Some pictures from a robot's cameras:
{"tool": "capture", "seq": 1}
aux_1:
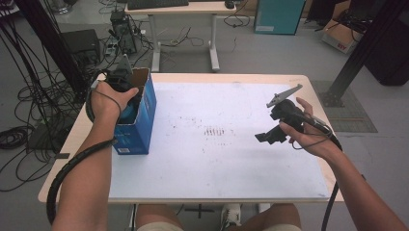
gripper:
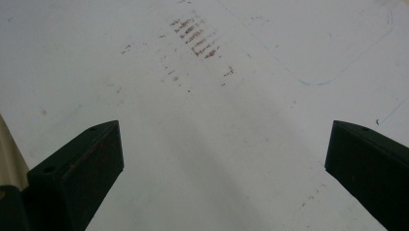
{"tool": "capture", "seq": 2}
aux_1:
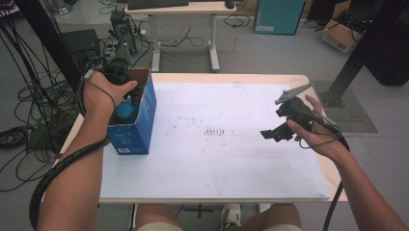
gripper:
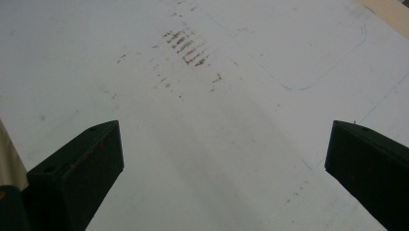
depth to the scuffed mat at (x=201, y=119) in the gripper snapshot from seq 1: 240 mm
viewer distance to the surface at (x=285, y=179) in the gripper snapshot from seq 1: 223 mm
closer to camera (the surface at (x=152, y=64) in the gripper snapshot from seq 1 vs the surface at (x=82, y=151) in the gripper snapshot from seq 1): the surface at (x=82, y=151) in the gripper snapshot from seq 1
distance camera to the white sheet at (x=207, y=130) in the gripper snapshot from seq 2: 253 mm
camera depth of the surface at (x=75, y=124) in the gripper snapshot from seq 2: 253 mm
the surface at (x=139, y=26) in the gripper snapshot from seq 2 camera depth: 302 mm
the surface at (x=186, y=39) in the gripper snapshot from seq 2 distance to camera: 297 mm
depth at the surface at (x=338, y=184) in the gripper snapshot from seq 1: 222 mm
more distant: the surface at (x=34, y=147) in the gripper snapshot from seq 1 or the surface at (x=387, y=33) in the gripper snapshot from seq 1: the surface at (x=387, y=33) in the gripper snapshot from seq 1
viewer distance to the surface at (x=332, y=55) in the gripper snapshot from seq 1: 266 mm
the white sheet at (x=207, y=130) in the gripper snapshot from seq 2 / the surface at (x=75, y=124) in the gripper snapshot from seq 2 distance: 159 mm
